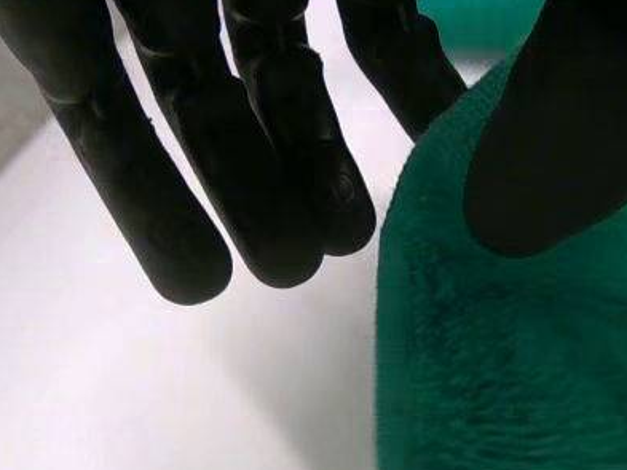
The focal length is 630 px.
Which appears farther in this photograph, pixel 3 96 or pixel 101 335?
pixel 3 96

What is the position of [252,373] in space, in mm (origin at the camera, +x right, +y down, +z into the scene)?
(-24, 56, 251)

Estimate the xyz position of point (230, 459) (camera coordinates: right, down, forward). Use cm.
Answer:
(-3.1, 8.4, 22.9)

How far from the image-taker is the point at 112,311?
0.350m

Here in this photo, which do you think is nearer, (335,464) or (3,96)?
(335,464)

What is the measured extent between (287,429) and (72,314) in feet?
0.676

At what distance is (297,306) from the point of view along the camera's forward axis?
261 millimetres

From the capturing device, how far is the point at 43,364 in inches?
14.32

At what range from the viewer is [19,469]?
312mm

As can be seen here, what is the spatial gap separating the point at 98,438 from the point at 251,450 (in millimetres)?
98

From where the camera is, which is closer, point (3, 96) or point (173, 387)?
point (173, 387)

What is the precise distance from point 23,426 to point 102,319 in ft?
0.229

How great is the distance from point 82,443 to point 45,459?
0.028 metres

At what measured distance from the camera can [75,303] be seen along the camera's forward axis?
1.259 feet

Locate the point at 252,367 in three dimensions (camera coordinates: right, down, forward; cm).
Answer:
(-2.5, 5.4, 25.4)

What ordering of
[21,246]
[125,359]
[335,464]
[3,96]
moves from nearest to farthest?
[335,464] < [125,359] < [21,246] < [3,96]

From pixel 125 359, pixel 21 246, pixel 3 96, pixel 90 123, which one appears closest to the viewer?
pixel 90 123

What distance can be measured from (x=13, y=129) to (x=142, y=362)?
424 mm

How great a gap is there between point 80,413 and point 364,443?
0.558ft

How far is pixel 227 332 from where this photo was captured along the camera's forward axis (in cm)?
27.8

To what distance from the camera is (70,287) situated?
40.3 centimetres

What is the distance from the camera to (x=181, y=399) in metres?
0.267

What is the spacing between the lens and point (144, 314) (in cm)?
32.7
